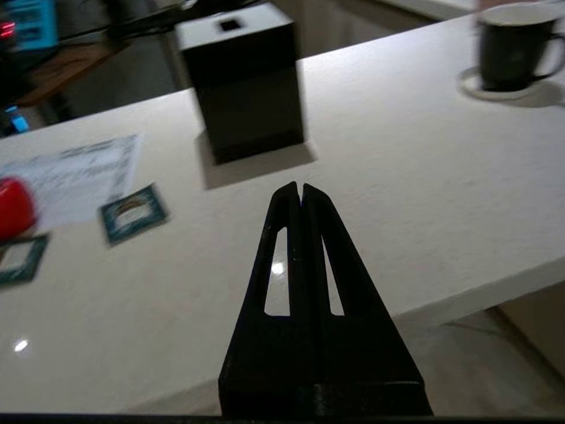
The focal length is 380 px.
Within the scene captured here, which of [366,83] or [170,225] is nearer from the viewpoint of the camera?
[170,225]

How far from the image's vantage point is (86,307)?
332 mm

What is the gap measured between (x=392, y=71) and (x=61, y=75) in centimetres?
104.0

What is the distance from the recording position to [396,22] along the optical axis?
3.956ft

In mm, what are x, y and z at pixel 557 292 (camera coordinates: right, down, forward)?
(678, 201, 967)

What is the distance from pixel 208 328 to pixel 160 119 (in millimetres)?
442

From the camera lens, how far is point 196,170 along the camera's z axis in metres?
0.50

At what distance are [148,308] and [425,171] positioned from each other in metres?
0.32

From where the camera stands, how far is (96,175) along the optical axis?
519 millimetres

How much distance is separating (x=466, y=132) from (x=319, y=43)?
1633 millimetres

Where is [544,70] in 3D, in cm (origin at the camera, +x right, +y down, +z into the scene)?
(37.1, -20.0, 55.8)

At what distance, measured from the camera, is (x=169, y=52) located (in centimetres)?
194.7

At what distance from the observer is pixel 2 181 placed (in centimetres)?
40.9

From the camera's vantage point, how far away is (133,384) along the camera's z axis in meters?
0.27

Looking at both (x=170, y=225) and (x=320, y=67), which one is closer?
(x=170, y=225)

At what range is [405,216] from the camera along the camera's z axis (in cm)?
38.2

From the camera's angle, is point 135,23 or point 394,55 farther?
point 135,23
